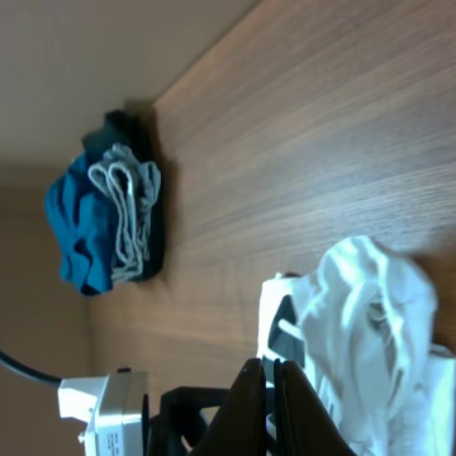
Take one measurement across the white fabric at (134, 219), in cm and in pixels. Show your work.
Actual size: about 18.4 cm
Opposite edges: (117, 144), (144, 261)
Size in pixels = sqrt((144 - 117)^2 + (261 - 144)^2) = 120 px
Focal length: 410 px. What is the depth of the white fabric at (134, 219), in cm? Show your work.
Depth = focal length * actual size / size in pixels = 410 * 18.4 / 120 = 62.9 cm
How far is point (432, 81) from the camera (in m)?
0.30
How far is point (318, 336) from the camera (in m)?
0.26
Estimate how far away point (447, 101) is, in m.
0.29
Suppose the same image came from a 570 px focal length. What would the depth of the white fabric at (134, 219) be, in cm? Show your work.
Depth = focal length * actual size / size in pixels = 570 * 18.4 / 120 = 87.4 cm
